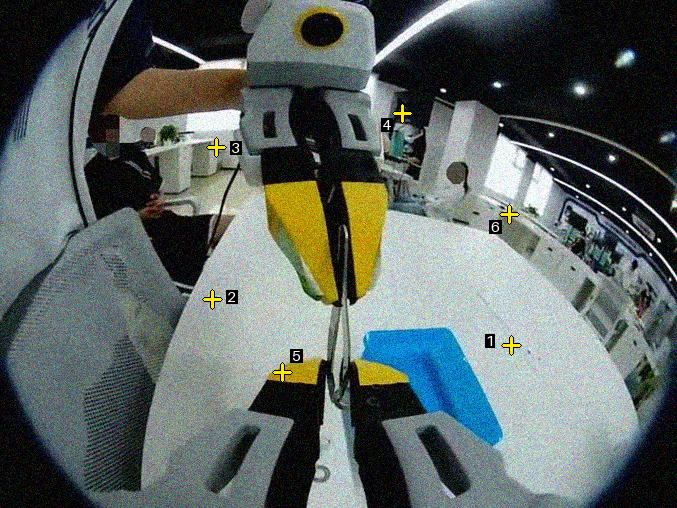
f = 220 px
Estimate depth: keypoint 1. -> 12.4 inches
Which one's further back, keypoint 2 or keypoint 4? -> Keypoint 4
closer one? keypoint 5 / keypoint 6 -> Keypoint 5
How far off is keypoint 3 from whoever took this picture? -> 128.2 inches
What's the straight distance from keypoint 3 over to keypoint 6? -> 192.8 inches
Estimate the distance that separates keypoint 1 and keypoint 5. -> 17.2 inches
